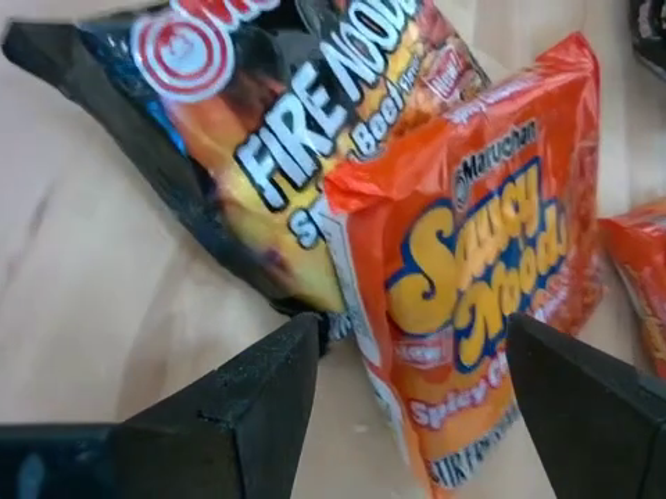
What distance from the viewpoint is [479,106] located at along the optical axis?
0.118 metres

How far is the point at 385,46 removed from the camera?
5.36 inches

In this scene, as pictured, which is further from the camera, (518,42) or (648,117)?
(648,117)

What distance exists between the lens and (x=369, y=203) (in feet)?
0.314

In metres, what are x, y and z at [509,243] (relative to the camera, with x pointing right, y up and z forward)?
(0.052, 0.002, 0.128)

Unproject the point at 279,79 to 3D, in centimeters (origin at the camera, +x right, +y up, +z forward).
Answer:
(-1.4, 4.4, 11.8)

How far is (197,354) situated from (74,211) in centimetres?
5.4

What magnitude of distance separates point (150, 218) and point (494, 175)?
103mm

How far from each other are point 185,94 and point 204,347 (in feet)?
0.241

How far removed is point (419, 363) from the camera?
11.5 cm

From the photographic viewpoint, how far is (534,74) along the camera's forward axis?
13.8cm

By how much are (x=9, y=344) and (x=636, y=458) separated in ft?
0.458

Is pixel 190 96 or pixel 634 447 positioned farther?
pixel 190 96

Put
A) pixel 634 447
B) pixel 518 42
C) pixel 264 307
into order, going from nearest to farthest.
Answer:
pixel 634 447 → pixel 264 307 → pixel 518 42

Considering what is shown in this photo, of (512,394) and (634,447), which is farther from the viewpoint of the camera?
(512,394)

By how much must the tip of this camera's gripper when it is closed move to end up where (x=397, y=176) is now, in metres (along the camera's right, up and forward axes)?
(-0.006, 0.036, -0.010)

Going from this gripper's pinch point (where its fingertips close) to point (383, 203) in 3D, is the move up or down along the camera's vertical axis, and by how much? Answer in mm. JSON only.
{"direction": "up", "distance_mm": 30}

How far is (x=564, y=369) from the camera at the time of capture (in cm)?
7.5

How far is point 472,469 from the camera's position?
0.448 feet

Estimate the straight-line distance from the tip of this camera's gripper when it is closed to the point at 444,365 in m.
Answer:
0.017

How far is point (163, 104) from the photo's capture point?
113 mm

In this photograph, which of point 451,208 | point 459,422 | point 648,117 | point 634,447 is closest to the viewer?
point 634,447

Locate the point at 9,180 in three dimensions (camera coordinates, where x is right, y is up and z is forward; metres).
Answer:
(-0.087, 0.019, 0.129)

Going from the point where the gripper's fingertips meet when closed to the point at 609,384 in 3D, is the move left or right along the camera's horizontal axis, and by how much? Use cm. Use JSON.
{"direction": "right", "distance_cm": 2.2}

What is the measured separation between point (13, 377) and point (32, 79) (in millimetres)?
83

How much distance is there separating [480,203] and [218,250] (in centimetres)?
7.5

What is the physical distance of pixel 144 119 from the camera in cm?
11.4
